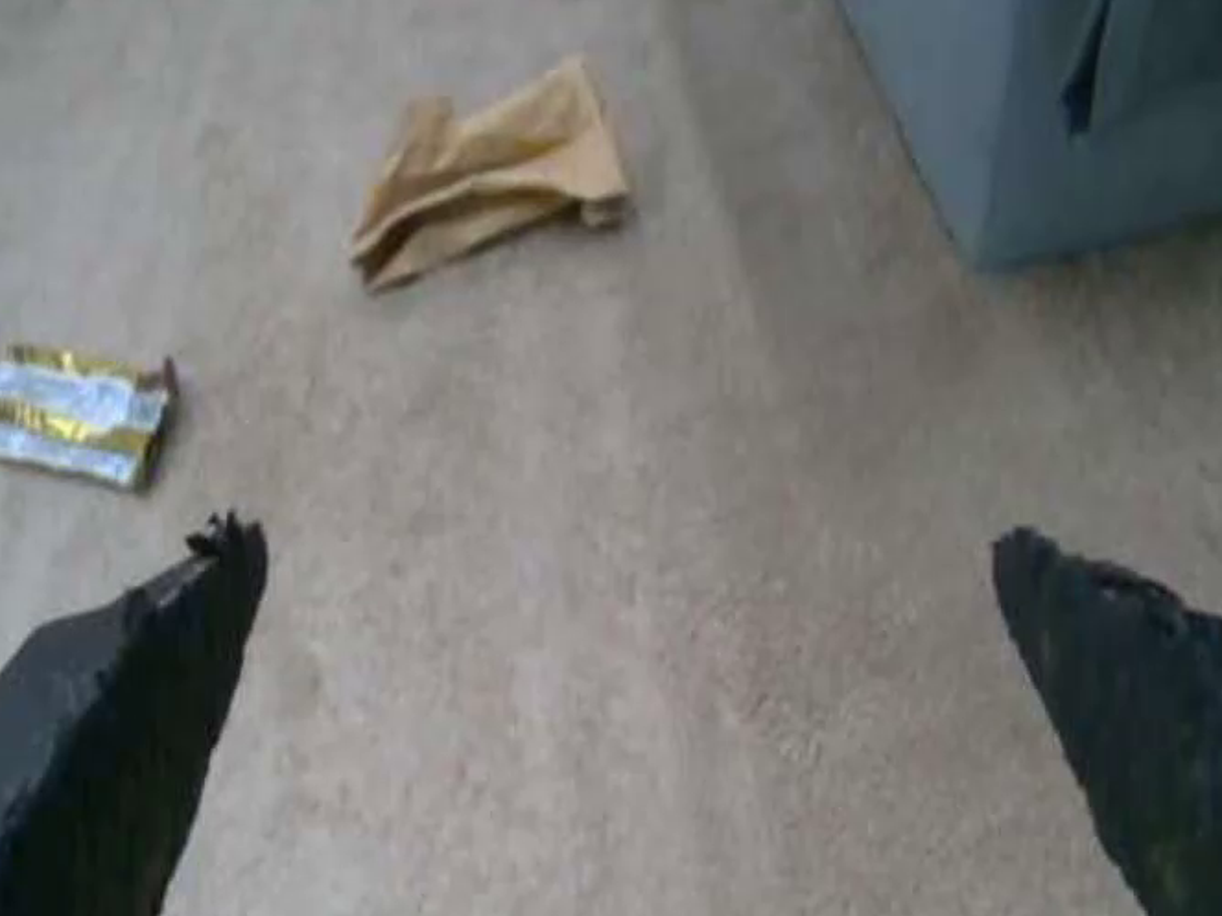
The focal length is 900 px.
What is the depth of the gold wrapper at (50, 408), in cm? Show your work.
Physical span ≈ 7.7 cm
Endpoints: (37, 469), (63, 350)
Apparent span = √((63 - 37)² + (469 - 350)²) = 122 px
Distance = focal length × physical span / apparent span = 900 × 7.7 / 122 = 56.8 cm
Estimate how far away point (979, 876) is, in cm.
35.2
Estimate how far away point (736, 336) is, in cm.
51.9
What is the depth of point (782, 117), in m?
0.611
